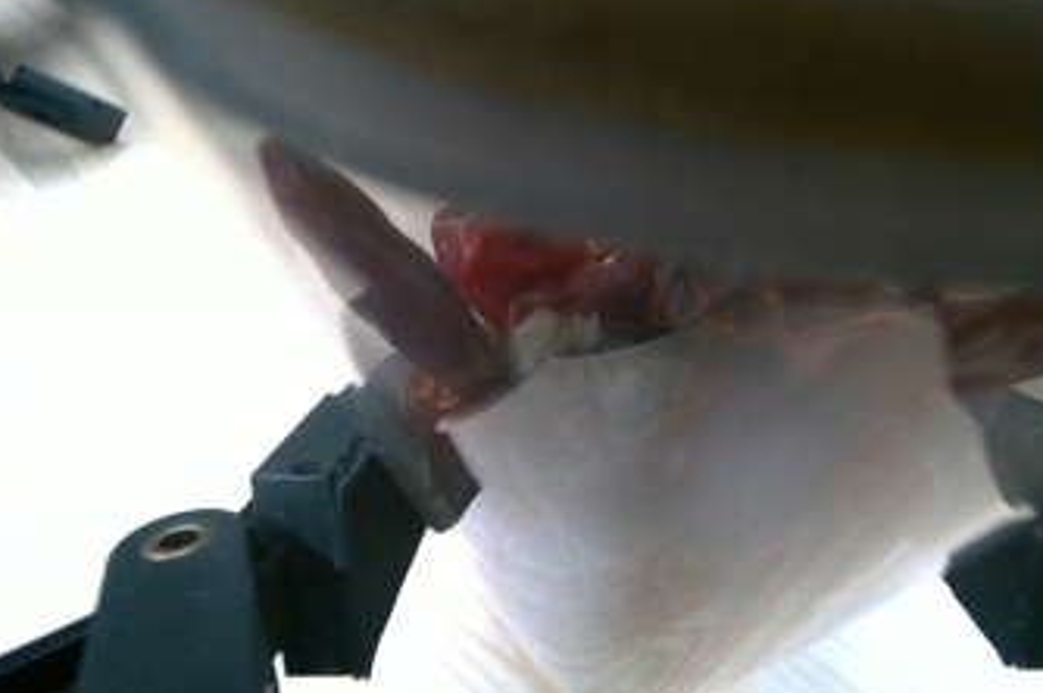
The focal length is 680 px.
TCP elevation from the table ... 12 centimetres
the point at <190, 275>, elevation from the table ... 0 centimetres
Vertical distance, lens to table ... 22 centimetres
